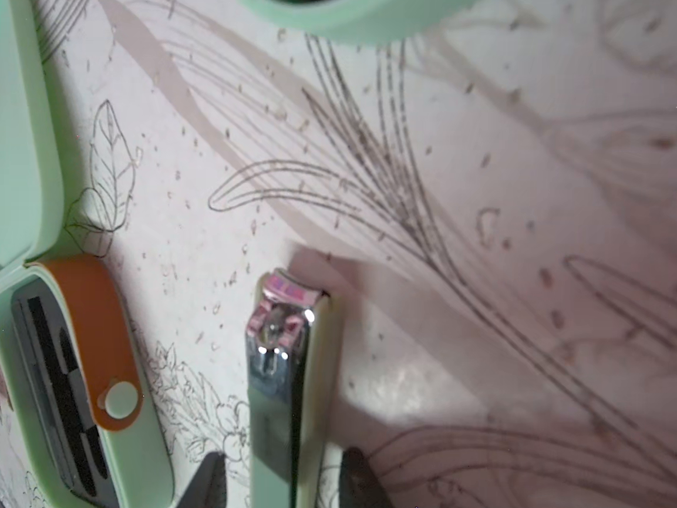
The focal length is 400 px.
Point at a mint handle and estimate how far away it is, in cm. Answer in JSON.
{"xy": [281, 393], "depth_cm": 8.8}
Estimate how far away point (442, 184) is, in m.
0.071
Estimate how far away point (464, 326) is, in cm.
7.3
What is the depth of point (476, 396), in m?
0.074
